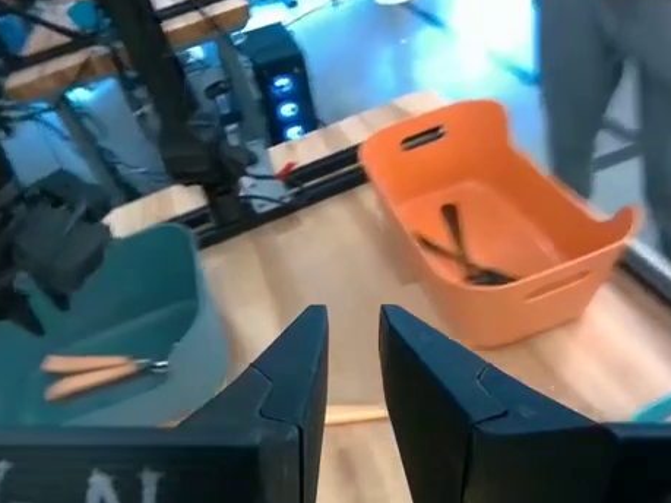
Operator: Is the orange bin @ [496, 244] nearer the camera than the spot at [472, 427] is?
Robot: no
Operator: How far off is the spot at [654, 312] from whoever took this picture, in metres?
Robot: 0.47 m
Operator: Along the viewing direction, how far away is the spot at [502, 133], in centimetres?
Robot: 58 cm
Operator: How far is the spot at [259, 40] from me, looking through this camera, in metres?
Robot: 2.17 m
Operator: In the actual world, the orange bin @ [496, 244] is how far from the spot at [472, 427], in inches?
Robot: 21 in
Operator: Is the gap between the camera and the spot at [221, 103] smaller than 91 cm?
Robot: no
